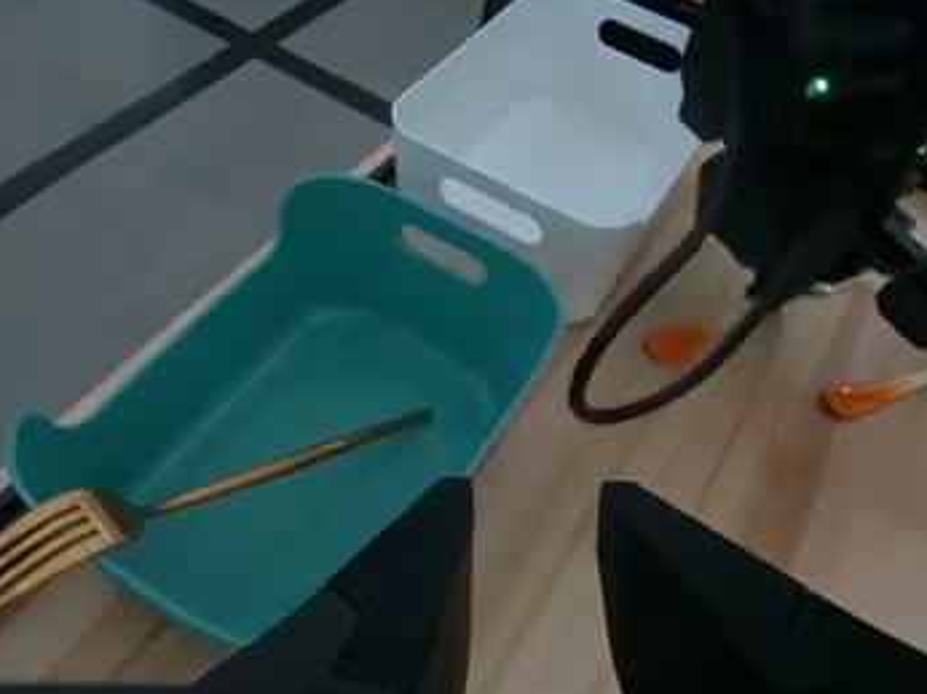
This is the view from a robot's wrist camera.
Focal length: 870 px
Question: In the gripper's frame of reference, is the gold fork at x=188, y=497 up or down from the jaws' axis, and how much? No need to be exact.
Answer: 0.10 m down

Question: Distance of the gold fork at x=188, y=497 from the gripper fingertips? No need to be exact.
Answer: 0.25 m

